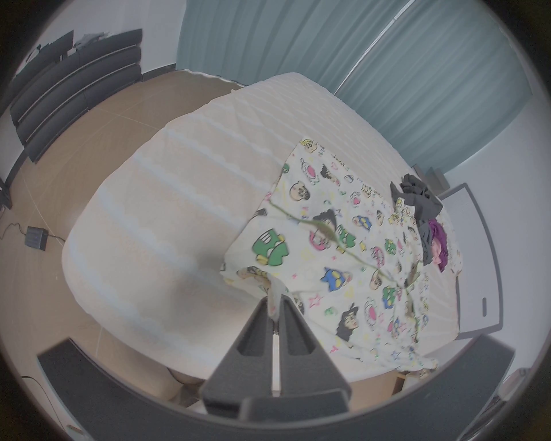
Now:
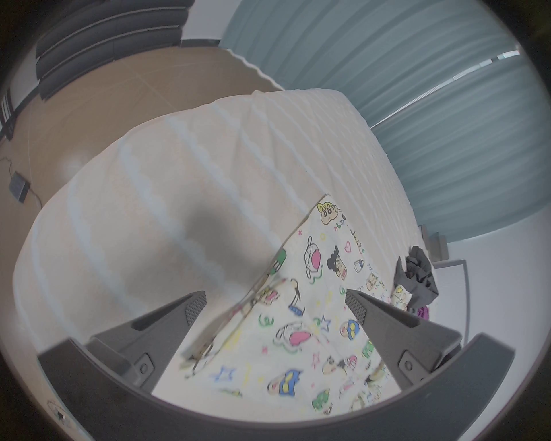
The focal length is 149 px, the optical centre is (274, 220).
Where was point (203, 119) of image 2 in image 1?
[209, 110]
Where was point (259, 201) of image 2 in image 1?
[261, 142]
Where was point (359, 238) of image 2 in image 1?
[341, 160]
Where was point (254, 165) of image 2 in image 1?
[250, 127]
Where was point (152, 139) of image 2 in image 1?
[185, 124]
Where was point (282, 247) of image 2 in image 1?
[285, 163]
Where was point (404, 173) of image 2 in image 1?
[378, 122]
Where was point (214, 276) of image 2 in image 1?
[249, 179]
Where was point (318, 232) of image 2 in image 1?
[307, 157]
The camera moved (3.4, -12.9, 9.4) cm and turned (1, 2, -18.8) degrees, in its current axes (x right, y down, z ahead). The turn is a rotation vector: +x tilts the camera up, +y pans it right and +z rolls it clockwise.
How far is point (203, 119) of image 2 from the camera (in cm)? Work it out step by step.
Match in image 1: (209, 110)
Lens distortion: too large to triangulate
Estimated depth ≈ 17.7 cm
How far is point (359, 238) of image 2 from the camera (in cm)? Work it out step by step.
Match in image 1: (341, 160)
Lens distortion: too large to triangulate
Estimated depth ≈ 30.4 cm
